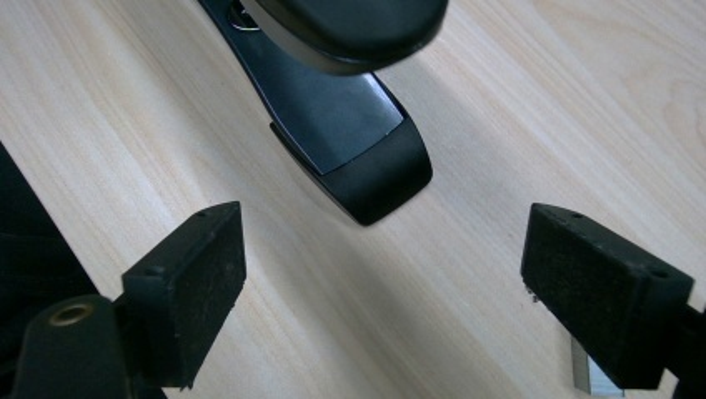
**Say the depth of the point at column 638, row 260.**
It's 6.7 cm away.

**how far apart the point at column 690, row 168 and the point at column 528, row 341**
Roughly 10.6 cm.

**Would the point at column 633, row 359 be farther from the viewpoint than the point at column 690, row 168?**
No

